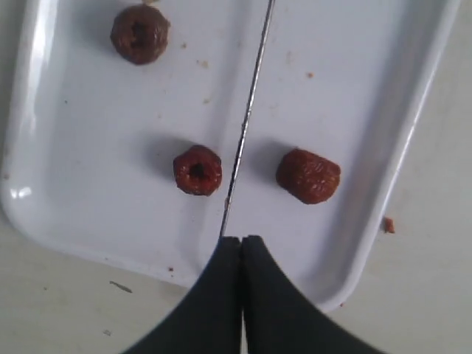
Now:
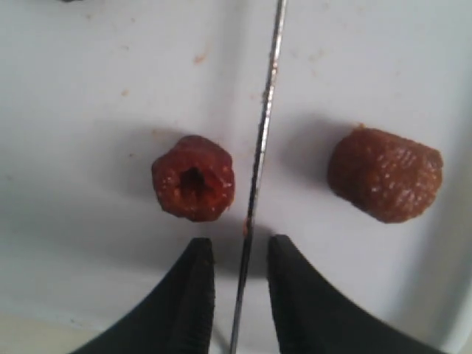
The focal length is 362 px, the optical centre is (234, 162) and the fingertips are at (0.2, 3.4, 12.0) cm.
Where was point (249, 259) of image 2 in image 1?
[227, 222]
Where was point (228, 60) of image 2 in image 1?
[222, 104]
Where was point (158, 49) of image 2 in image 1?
[182, 93]
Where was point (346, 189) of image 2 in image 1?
[286, 183]
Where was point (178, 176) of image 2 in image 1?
[189, 167]
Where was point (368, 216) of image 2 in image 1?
[296, 199]
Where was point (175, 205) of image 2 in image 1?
[186, 184]
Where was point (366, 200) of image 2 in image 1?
[295, 189]
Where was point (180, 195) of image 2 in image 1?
[189, 179]
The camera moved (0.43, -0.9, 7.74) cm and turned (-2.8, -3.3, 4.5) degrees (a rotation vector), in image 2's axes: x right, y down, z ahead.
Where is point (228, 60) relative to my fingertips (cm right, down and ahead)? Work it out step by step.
Same point in image 1: (222, 104)
Lens distortion: small
Corrected for the turn = (222, 104) rotated by (2.8, 3.3, -4.5) degrees = (238, 86)
Disparity in y = 86 − 60 = 26 px
Pixels from centre = 86 − 162 = -76 px
Depth = (focal length × move down − pixels from centre × move ahead) ÷ disparity = (362 × (-0.9) − (-76) × 7.74) ÷ 26 = (-325.8 − (-588.24)) ÷ 26 = 262.44 ÷ 26 = 10.1 cm
Right of the camera = (x − centre x) × depth ÷ focal length = (228 − 234) × 10.1 ÷ 362 = -0.2 cm
Down from the camera = (y − centre y) × depth ÷ focal length = (60 − 162) × 10.1 ÷ 362 = -2.8 cm
From the fingertips = (right, down, depth) − fingertips = (-0.2, -2.8, 10.1) − (0.2, 3.4, 12.0) = (-0.4, -6.2, -1.9) cm
Between the fingers? no
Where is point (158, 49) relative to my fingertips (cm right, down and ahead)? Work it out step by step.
Same point in image 1: (182, 93)
Lens distortion: small
Corrected for the turn = (182, 93) rotated by (2.8, 3.3, -4.5) degrees = (197, 79)
Disparity in x = 197 − 158 = 39 px
Pixels from centre = 197 − 234 = -37 px
Depth = (focal length × move right − pixels from centre × move ahead) ÷ disparity = (362 × 0.43 − (-37) × 7.74) ÷ 39 = (155.66 − (-286.38)) ÷ 39 = 442.04 ÷ 39 = 11.3 cm
Right of the camera = (x − centre x) × depth ÷ focal length = (158 − 234) × 11.3 ÷ 362 = -2.4 cm
Down from the camera = (y − centre y) × depth ÷ focal length = (49 − 162) × 11.3 ÷ 362 = -3.5 cm
From the fingertips = (right, down, depth) − fingertips = (-2.4, -3.5, 11.3) − (0.2, 3.4, 12.0) = (-2.6, -6.9, -0.7) cm
Between the fingers? no
